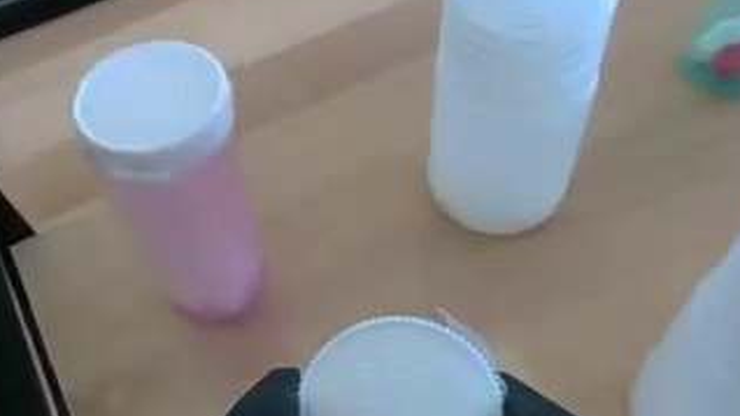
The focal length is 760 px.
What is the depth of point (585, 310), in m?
0.168
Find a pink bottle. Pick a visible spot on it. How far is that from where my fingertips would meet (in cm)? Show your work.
Where the fingertips would meet: at (396, 415), depth ≈ 11.0 cm
Pink bottle: at (157, 110), depth ≈ 12.5 cm
Forward = object depth − fingertip depth = 12.5 − 11.0 = 1.5 cm
Right of the fingertips ≈ -3.8 cm
Down from the fingertips ≈ -4.8 cm
Straight-line distance = √(forward² + right² + down²) = √(1.5² + (-3.8)² + (-4.8)²) = 6.3 cm
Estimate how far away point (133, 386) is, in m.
0.164
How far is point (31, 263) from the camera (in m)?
0.184
